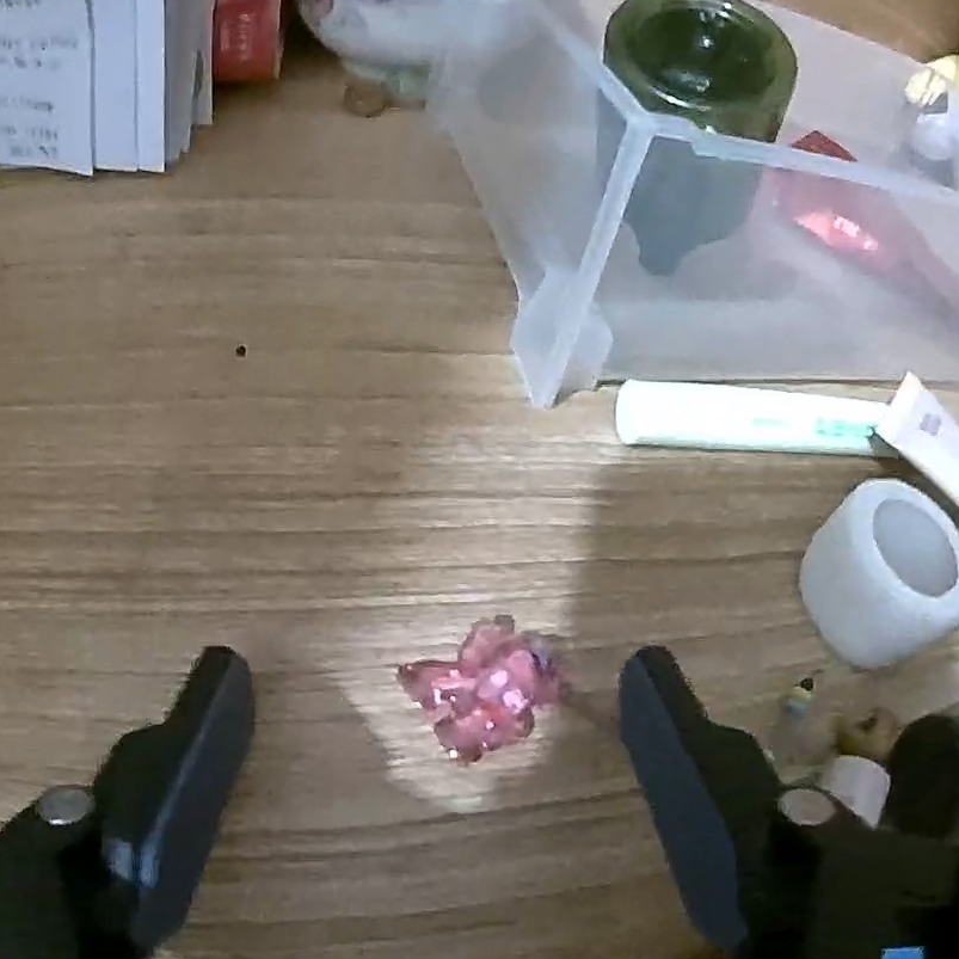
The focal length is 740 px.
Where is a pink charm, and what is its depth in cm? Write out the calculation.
Pixel: (481, 704)
Edge pixels: (463, 642), (519, 740)
Size in pixels = √((519 − 463)² + (740 − 642)²) = 113 px
Real size ≈ 2.1 cm
Depth = focal length × real size / size in pixels = 740 × 2.1 / 113 = 13.8 cm
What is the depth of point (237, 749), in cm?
9.9
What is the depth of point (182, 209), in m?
0.210
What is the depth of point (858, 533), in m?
0.136
